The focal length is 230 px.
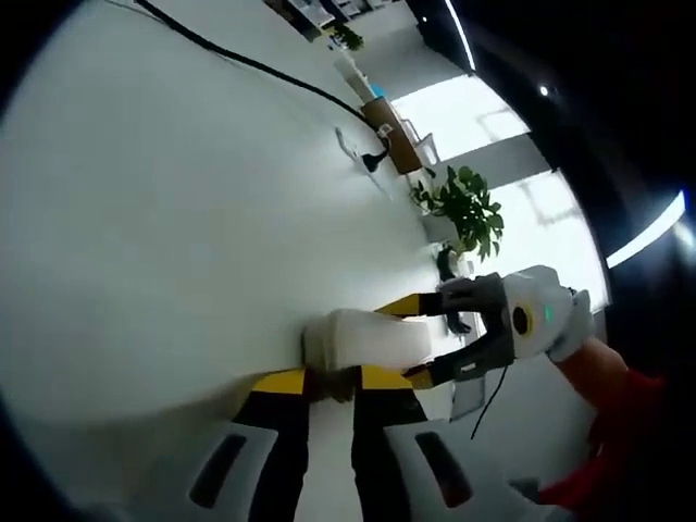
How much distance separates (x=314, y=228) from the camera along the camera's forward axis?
18.0 centimetres

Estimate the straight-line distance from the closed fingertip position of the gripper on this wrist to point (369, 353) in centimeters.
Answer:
2.3

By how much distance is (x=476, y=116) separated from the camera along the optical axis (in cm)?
257.8

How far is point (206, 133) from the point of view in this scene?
10.4 cm

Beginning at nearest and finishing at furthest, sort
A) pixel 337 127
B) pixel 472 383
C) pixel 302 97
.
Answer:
1. pixel 302 97
2. pixel 337 127
3. pixel 472 383

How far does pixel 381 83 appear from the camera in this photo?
12.263ft

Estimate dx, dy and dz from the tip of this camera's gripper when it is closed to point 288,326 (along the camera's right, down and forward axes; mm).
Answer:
(-27, -14, 2)

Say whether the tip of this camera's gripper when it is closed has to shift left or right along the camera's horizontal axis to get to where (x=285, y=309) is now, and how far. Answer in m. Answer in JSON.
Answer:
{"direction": "left", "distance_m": 0.029}

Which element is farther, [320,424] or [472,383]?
[472,383]

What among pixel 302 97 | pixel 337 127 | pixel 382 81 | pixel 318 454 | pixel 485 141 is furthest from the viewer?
pixel 382 81

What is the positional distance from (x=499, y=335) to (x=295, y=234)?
0.649ft

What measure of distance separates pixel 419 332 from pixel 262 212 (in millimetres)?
195

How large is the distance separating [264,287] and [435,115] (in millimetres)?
4074

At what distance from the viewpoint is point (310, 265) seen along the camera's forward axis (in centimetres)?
16.1

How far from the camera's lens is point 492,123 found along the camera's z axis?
2.426 meters

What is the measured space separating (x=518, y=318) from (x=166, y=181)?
0.242 m

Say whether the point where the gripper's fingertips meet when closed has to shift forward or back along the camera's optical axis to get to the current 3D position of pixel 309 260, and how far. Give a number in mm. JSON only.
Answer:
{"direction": "forward", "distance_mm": 38}

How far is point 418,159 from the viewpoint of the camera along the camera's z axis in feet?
2.416

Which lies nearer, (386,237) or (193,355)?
(193,355)

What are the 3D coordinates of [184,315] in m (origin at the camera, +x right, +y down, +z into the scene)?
(-0.063, 0.022, 0.076)

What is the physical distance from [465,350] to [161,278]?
9.21 inches

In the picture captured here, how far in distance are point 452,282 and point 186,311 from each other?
21.4cm

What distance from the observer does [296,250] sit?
0.500ft

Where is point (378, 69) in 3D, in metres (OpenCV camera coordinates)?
(0.923, -4.510, 3.874)

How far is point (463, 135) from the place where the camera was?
104.68 inches

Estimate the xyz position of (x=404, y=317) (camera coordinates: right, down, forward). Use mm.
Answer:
(61, 52, 208)

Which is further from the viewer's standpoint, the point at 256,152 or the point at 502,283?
the point at 502,283
